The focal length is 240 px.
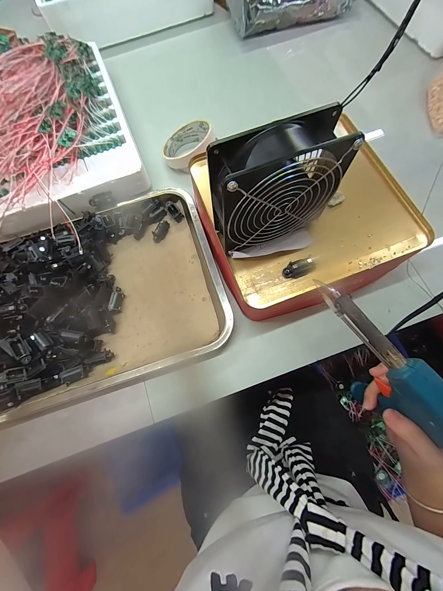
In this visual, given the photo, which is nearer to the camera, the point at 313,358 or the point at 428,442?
the point at 428,442

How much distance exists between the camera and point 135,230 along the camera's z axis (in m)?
0.364

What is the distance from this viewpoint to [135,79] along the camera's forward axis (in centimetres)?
50.0

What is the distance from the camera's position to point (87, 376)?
311mm

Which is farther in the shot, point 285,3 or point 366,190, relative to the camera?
point 285,3

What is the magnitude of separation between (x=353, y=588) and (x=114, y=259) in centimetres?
43.1

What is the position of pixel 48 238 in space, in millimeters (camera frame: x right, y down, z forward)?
(-244, -80, 338)

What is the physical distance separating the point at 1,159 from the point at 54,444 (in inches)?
15.88

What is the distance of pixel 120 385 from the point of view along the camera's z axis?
29.6 cm

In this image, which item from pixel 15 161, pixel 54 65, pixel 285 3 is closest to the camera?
pixel 15 161

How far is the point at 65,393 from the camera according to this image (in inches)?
11.38

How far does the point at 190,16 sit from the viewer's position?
0.508 metres

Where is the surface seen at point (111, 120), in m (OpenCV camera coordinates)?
(-0.189, -0.299, 0.409)

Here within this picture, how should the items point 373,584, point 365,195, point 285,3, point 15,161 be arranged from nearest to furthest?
point 373,584
point 365,195
point 15,161
point 285,3

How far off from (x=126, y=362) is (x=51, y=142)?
34.7 cm

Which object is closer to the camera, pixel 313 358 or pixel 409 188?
pixel 313 358

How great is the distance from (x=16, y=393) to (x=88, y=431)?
0.096 meters

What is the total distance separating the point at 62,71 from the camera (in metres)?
0.399

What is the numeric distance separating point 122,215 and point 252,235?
8.74 inches

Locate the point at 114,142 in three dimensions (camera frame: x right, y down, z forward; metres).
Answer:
(-0.175, -0.249, 0.389)

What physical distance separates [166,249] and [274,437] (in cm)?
35.7

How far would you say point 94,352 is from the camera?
310 millimetres

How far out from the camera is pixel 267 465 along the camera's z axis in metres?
0.304
